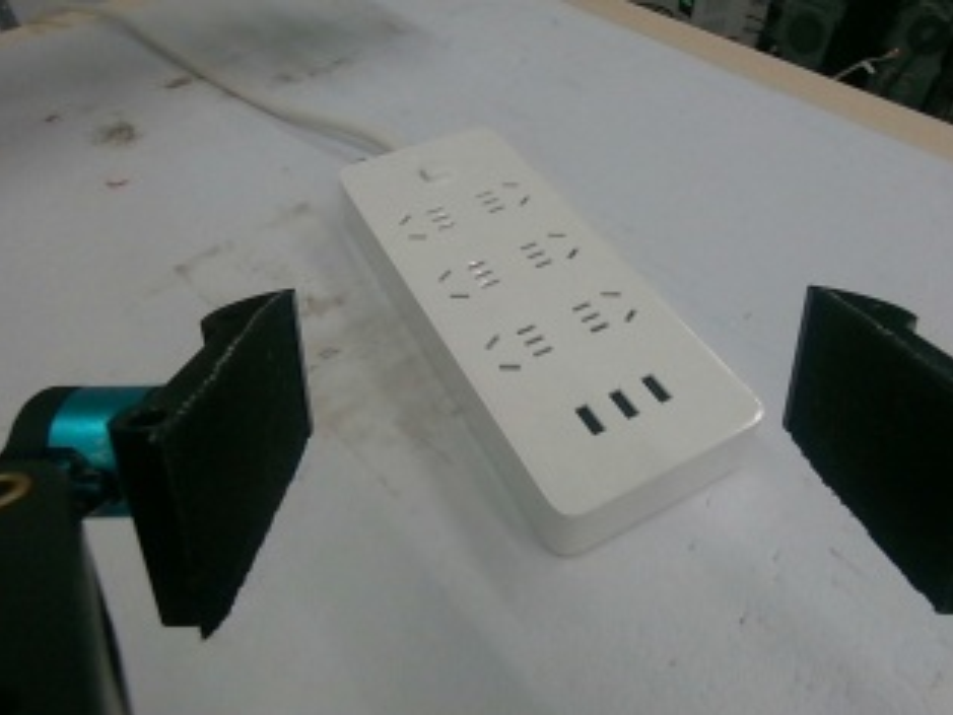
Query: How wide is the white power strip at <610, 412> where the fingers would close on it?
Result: Approximately 8.9 cm.
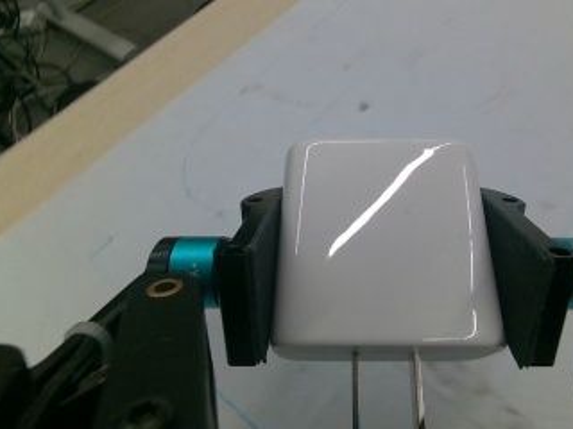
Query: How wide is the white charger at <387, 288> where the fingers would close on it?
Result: Approximately 4.9 cm.
